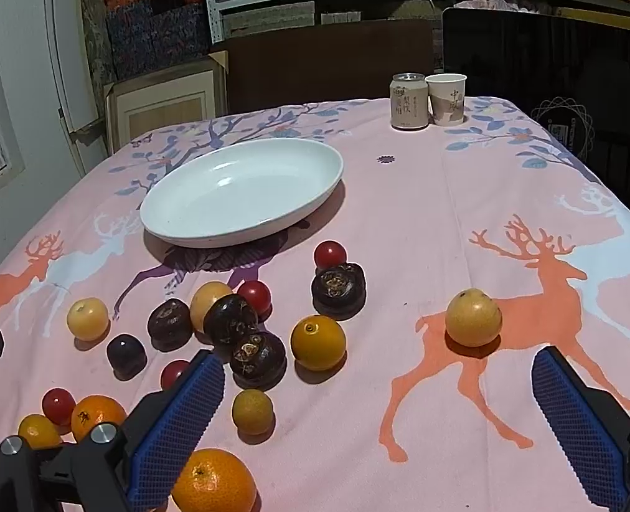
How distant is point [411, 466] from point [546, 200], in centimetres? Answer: They're about 34 centimetres apart.
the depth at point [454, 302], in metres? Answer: Somewhere near 0.25 metres.
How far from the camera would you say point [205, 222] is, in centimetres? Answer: Depth: 44 centimetres.
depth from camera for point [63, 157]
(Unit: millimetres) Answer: The depth is 1407 millimetres.
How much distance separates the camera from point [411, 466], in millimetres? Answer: It's roughly 190 millimetres from the lens.
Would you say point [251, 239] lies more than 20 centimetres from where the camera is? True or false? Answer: true
